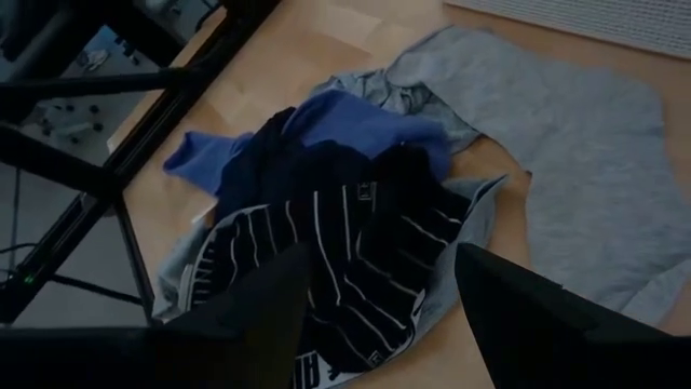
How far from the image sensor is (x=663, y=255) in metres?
0.194

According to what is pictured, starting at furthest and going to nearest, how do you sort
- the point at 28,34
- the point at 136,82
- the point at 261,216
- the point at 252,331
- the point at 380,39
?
the point at 28,34, the point at 136,82, the point at 380,39, the point at 261,216, the point at 252,331

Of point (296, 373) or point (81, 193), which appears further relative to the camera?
point (81, 193)

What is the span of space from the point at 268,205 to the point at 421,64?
0.602 feet

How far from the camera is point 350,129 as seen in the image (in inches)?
11.83

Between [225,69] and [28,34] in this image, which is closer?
[225,69]

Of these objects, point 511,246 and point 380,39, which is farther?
point 380,39

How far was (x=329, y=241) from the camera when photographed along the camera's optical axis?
23.9 centimetres

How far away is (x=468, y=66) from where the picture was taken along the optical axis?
29.8 cm

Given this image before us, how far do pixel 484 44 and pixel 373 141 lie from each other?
0.135 m

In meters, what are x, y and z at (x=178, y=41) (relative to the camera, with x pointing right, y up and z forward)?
(-0.420, 0.384, 0.865)

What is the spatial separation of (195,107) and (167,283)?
33.2cm

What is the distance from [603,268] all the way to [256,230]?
23.1cm

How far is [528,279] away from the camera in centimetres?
7.7

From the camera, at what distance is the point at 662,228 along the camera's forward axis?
0.200 metres

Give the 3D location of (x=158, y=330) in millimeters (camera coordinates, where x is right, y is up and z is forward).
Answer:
(-20, -14, 36)

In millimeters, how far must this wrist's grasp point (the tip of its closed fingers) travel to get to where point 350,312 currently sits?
141

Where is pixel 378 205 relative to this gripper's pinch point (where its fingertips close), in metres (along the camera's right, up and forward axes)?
(0.010, 0.012, 0.128)

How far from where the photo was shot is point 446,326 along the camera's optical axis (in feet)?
0.776

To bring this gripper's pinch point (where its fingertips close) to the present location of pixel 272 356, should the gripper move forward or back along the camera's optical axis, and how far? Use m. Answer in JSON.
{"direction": "back", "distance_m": 0.037}

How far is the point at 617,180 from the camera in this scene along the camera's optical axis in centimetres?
22.1

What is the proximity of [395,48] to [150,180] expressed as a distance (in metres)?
0.408

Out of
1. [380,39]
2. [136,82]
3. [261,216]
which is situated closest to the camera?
[261,216]

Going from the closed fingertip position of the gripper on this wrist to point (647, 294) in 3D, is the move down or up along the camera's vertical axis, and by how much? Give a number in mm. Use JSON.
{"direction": "down", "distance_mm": 36}

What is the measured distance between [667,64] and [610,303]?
0.167 metres

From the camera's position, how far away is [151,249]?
1.492 ft

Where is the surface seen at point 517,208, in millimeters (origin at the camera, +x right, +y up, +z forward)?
(120, -8, 245)
